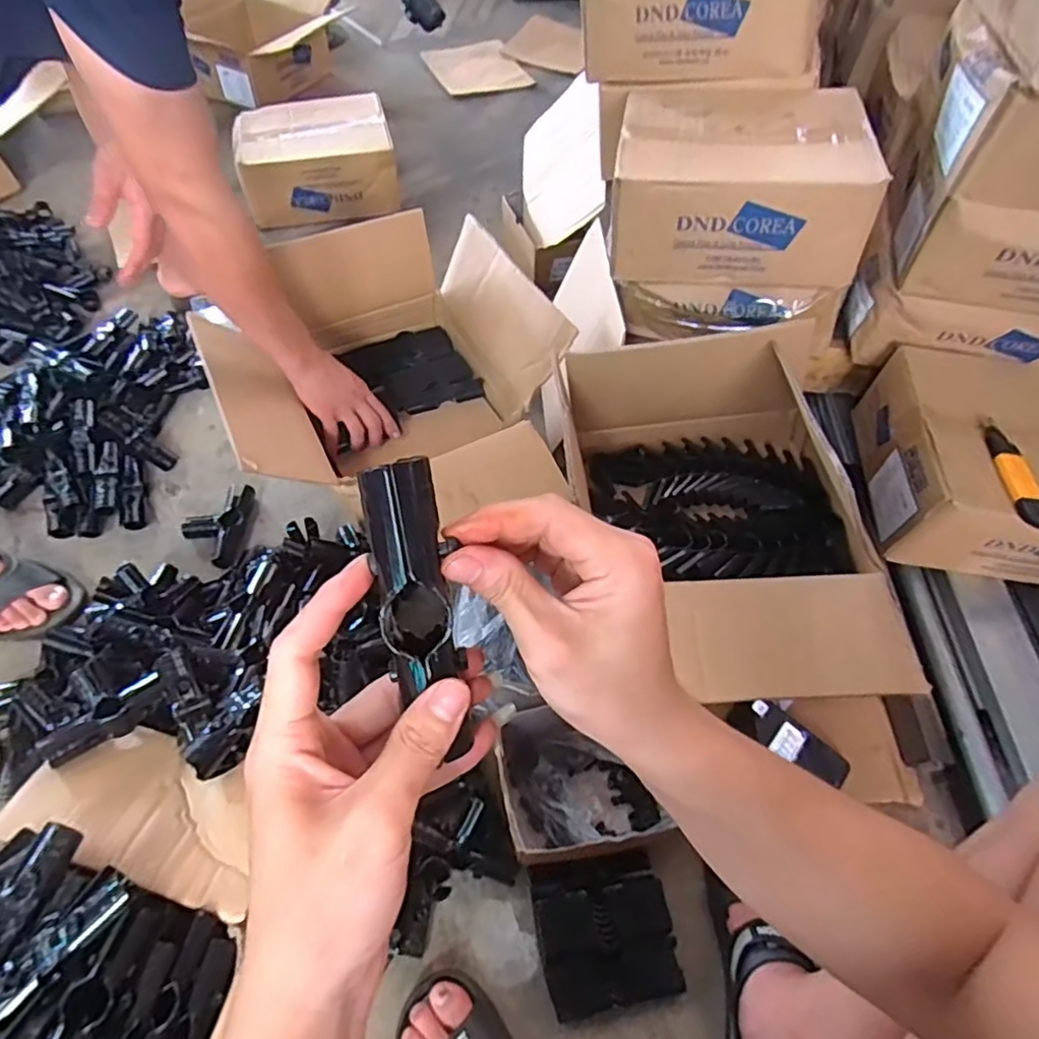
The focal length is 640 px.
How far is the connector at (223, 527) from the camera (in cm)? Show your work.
Edges: (182, 535), (255, 492)
True size ≈ 12.5 cm
Apparent size = √((255 - 182)² + (535 - 492)²) = 85 px
Depth = focal length × true size / apparent size = 640 × 12.5 / 85 = 94.1 cm
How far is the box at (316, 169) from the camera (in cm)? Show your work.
Edges: (236, 172), (393, 149)
True size ≈ 36.2 cm
Apparent size = √((393 - 236)² + (172 - 149)²) = 159 px
Depth = focal length × true size / apparent size = 640 × 36.2 / 159 = 145.7 cm
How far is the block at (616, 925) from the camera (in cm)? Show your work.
Edges: (588, 859), (620, 1009)
True size ≈ 15.6 cm
Apparent size = √((620 - 588)² + (1009 - 859)²) = 153 px
Depth = focal length × true size / apparent size = 640 × 15.6 / 153 = 65.3 cm
